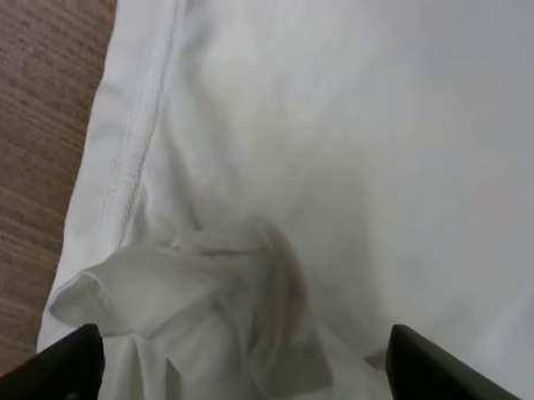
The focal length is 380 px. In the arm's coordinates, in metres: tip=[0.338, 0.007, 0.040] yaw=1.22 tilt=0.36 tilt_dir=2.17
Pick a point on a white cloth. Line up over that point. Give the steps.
White cloth: pixel (401, 123)
Spot straight below the gripper: (217, 278)
Error right in the image ~ 0.076 m
Error up in the image ~ 0.060 m
Image right, in the arm's axes = (cos(yaw), sin(yaw)) = (cos(1.22), sin(1.22)) = (0.344, 0.939)
Image up, in the arm's axes = (-sin(yaw), cos(yaw)) = (-0.939, 0.344)
Move = error right * image right + error up * image up = 0.076 * (0.344, 0.939) + 0.060 * (-0.939, 0.344) = (-0.030, 0.092) m
Goal = tip + move = (0.338, 0.007) + (-0.030, 0.092) = (0.308, 0.099) m
Length of the move = sqrt((-0.030)**2 + 0.092**2) = 0.097 m
Lined up before the move (within 0.02 m)? 0.097 >= 0.02, so no
